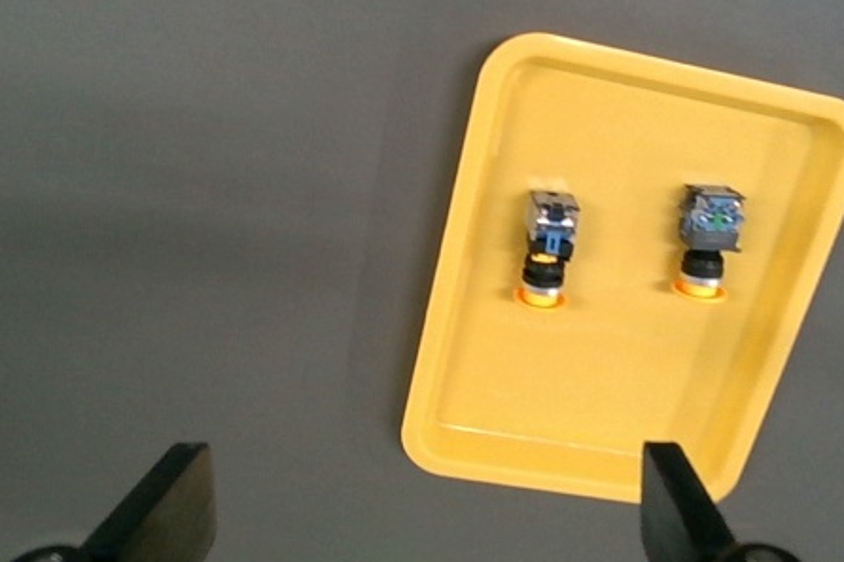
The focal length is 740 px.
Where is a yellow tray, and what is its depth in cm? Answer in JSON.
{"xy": [538, 398], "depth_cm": 56.9}
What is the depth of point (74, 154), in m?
0.492
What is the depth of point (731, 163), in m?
0.512
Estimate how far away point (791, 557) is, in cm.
10.5
